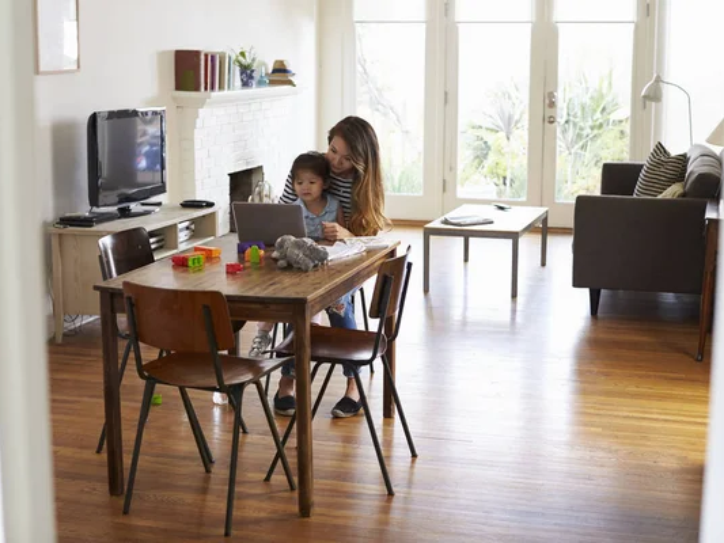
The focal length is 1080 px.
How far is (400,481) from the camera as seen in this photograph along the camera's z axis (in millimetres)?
3896

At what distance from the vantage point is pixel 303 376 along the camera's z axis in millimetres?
3453

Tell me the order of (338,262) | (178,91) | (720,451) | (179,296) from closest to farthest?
(720,451) → (179,296) → (338,262) → (178,91)

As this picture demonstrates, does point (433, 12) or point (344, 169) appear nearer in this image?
point (344, 169)

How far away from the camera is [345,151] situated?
465 cm

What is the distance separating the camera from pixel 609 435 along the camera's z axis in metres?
4.44

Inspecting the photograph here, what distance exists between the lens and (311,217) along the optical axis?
186 inches

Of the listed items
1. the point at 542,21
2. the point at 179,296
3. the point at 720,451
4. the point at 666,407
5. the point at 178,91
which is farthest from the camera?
the point at 542,21

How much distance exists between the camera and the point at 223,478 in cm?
393

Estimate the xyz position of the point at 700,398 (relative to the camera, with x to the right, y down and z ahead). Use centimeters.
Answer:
(155, 58, 496)

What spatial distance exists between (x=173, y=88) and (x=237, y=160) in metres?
1.14

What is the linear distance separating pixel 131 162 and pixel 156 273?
2.72 metres

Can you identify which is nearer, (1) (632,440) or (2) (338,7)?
(1) (632,440)

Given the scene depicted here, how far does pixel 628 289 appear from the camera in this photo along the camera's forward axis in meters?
6.44

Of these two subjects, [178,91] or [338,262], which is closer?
[338,262]

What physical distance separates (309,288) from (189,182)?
429 centimetres

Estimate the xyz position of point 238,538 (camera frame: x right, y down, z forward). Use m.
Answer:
(-0.39, 0.84, 3.41)

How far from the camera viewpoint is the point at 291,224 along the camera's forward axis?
171 inches

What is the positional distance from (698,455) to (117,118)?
12.5 ft

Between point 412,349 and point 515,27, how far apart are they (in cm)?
522

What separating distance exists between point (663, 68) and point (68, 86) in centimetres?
570

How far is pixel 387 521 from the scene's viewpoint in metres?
3.54

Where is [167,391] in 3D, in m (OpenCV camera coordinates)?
(-0.91, 0.56, 5.06)
